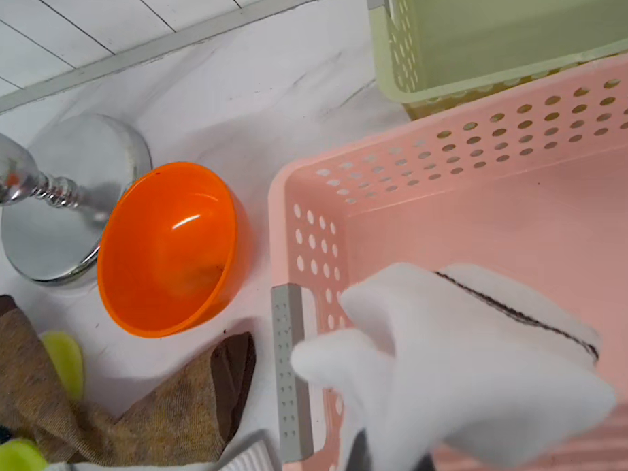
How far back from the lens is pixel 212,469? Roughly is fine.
0.34 meters
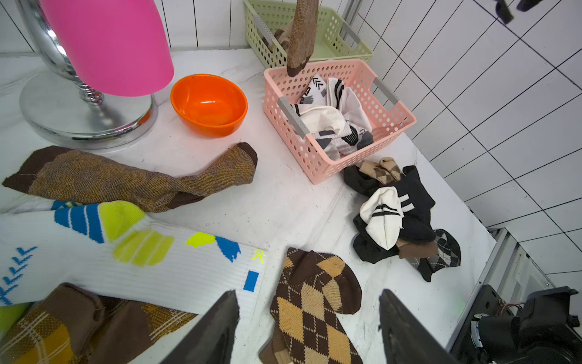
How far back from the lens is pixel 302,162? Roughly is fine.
0.38 meters
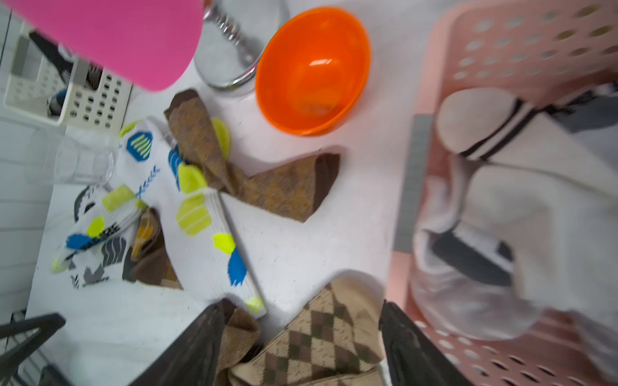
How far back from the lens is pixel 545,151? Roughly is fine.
0.14 meters
